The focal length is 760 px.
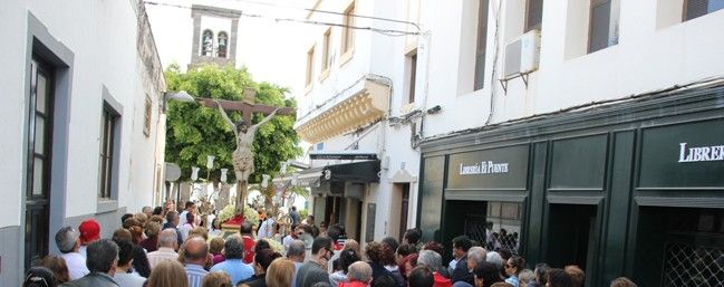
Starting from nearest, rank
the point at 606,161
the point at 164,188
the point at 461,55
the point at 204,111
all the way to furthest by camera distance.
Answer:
the point at 606,161 → the point at 461,55 → the point at 164,188 → the point at 204,111

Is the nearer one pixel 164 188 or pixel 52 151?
pixel 52 151

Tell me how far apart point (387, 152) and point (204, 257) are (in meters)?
10.4

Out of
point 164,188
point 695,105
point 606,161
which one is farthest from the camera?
point 164,188

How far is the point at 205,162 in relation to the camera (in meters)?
38.4

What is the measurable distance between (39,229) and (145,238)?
1.52m

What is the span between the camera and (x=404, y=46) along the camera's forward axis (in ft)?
51.8

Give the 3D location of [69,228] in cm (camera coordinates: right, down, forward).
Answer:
(-222, 64, 579)

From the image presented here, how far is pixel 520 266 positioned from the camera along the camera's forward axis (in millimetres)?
7242

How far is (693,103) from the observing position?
6.50 m

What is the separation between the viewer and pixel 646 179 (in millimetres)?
7145

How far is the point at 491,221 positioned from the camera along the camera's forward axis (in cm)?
1120

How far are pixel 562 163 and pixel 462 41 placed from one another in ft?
13.9

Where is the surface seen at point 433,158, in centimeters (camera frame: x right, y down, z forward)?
(122, 25, 1300)

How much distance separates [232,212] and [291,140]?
25.1m

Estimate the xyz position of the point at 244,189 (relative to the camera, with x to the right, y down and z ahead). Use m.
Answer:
(-2.51, 0.98, 16.30)

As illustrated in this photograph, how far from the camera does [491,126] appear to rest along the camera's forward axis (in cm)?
1072

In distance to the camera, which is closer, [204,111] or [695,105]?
[695,105]

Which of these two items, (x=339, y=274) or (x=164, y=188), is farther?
(x=164, y=188)

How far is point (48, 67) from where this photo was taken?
7.05 meters

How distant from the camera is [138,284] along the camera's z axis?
17.4ft

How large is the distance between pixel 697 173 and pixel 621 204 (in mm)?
1123

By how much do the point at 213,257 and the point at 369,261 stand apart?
5.36 ft
